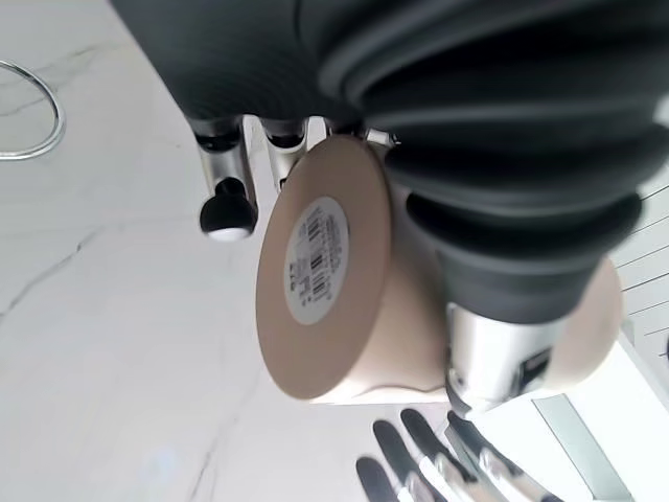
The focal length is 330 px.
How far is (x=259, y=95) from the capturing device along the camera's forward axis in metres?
0.085

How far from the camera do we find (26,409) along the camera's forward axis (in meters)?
0.491

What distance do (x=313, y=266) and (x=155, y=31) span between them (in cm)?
6.9

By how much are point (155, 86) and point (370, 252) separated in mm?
1054

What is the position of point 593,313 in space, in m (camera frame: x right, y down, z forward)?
(0.083, 0.015, 0.108)

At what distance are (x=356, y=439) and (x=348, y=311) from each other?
788 millimetres

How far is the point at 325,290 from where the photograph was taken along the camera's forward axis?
100mm

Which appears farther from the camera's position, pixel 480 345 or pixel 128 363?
pixel 128 363

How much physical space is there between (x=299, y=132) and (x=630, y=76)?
111 mm

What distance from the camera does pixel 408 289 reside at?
0.271ft

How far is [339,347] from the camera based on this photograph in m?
0.088

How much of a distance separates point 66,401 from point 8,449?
0.086m

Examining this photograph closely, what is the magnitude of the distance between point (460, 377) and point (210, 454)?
2.142 ft

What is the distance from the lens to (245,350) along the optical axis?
0.710m

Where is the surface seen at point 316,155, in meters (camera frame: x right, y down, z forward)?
(-0.009, -0.041, 0.118)

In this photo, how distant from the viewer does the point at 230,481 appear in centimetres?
59.8

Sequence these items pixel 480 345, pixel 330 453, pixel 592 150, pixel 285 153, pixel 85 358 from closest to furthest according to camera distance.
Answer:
pixel 592 150, pixel 480 345, pixel 285 153, pixel 85 358, pixel 330 453

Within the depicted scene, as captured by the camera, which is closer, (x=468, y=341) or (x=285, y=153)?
(x=468, y=341)

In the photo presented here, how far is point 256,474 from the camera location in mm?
625

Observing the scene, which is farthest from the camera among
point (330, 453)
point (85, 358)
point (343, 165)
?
point (330, 453)

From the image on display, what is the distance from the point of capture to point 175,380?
2.024ft

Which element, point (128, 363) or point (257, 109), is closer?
point (257, 109)

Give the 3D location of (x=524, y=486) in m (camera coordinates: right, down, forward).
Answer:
(0.114, 0.136, 0.204)
